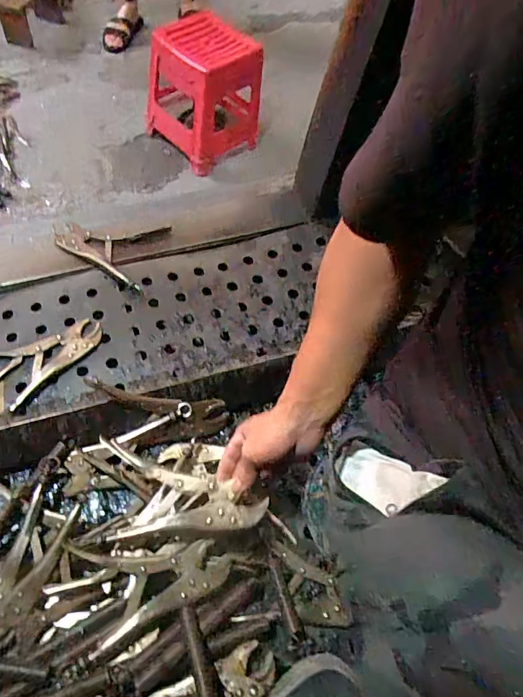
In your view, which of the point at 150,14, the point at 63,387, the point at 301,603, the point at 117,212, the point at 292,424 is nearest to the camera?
the point at 292,424

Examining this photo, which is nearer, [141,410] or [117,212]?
[141,410]

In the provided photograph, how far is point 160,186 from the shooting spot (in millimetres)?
1426

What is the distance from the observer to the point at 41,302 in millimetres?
773

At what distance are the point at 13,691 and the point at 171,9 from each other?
102.90 inches

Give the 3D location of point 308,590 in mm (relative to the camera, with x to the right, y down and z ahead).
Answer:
(57, 329, 622)

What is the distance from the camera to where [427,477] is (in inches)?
14.80

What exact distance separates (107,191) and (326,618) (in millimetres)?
1293

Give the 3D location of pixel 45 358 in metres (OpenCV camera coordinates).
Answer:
(-0.358, 0.018, 0.713)

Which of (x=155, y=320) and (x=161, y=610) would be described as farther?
(x=155, y=320)

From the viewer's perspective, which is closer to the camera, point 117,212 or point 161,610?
point 161,610

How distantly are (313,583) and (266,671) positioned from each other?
12.8 cm

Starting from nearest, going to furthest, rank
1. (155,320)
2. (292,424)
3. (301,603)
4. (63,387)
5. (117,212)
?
(292,424) < (301,603) < (63,387) < (155,320) < (117,212)

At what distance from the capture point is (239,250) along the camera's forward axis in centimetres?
92.4

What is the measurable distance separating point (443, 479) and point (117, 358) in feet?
1.774

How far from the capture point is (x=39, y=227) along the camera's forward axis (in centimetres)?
88.5

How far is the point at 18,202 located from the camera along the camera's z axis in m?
1.293

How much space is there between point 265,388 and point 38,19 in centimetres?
192.6

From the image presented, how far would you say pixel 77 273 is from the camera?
0.813 meters

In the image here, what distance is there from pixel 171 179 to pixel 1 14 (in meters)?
1.058

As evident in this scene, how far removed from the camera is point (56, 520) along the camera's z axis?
574mm

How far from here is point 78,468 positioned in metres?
0.626

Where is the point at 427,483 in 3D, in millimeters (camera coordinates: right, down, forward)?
(120, 105, 371)
